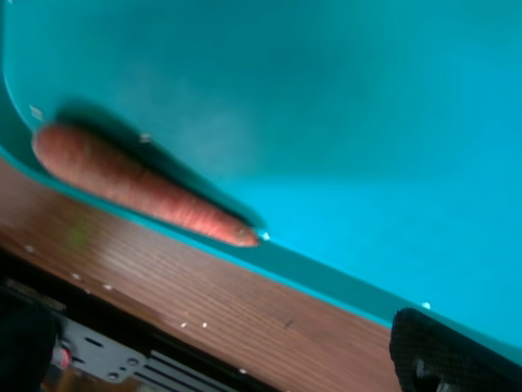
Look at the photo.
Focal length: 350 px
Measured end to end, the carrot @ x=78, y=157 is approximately 12.6 cm.
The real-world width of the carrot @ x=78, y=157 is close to 2.2 cm.
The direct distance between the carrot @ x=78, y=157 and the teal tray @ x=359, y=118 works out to 13.1 cm.
